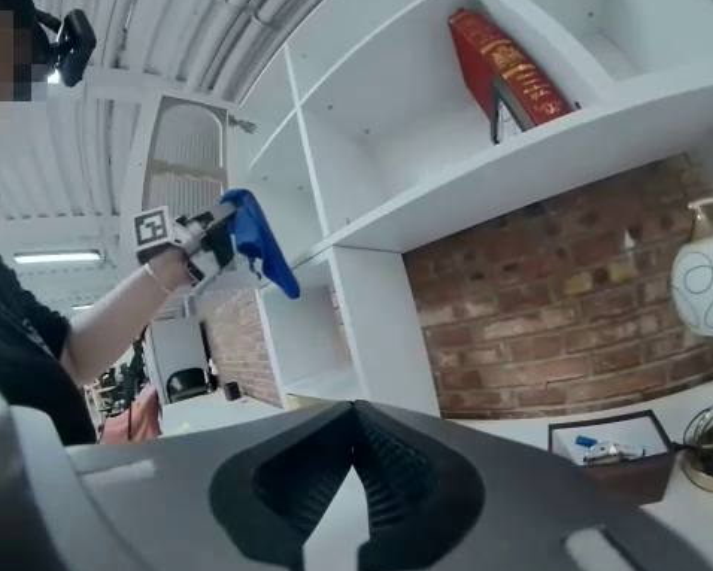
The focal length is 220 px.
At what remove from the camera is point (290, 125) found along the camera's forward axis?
17.39 inches

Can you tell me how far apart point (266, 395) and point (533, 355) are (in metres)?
1.409

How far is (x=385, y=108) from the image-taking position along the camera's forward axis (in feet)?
1.460

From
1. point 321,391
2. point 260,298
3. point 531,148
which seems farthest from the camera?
point 260,298

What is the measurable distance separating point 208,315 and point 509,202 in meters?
2.502

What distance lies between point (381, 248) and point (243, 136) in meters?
0.601

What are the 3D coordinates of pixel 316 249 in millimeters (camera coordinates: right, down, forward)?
(-68, -62, 381)

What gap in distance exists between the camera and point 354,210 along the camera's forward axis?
42.7 centimetres

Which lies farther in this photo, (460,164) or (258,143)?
(258,143)

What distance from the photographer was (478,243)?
1.571ft

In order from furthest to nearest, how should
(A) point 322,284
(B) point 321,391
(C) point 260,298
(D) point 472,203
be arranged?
(A) point 322,284
(C) point 260,298
(B) point 321,391
(D) point 472,203

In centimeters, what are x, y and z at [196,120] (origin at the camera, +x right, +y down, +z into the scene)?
(-47.2, -49.6, 49.8)

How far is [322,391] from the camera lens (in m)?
0.418

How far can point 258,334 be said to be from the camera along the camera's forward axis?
1.264m

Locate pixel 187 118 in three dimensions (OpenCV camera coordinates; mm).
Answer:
(-489, -492, 477)

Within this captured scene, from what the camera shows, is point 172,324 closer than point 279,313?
No

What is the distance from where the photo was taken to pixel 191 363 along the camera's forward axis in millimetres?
1945

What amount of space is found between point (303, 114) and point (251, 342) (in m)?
1.319

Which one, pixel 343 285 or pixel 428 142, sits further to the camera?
pixel 428 142

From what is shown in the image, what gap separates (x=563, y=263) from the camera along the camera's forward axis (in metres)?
0.364

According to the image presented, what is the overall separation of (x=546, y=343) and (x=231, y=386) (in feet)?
5.900

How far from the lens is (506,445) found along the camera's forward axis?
59mm

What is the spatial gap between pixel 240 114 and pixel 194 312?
8.905 ft
